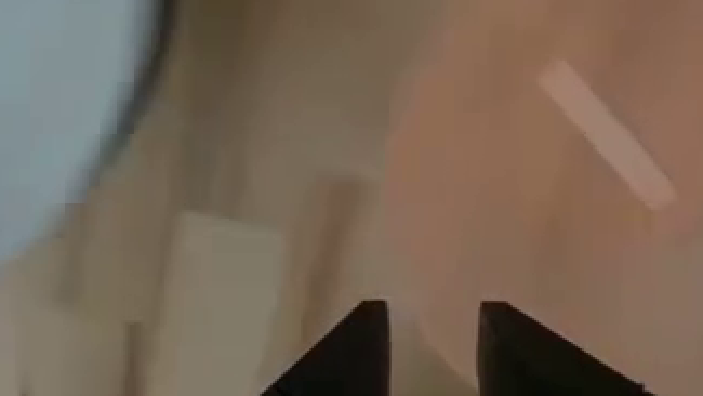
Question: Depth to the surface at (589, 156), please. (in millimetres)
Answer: The depth is 261 mm.

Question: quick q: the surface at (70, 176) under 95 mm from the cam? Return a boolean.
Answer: false

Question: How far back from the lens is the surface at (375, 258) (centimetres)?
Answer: Its depth is about 27.2 cm.

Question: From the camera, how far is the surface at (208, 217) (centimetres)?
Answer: Around 26.2 cm.

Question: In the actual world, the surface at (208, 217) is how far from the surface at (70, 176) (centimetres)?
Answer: It's about 8.6 cm.

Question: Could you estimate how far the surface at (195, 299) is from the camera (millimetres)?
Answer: It's 275 mm away.

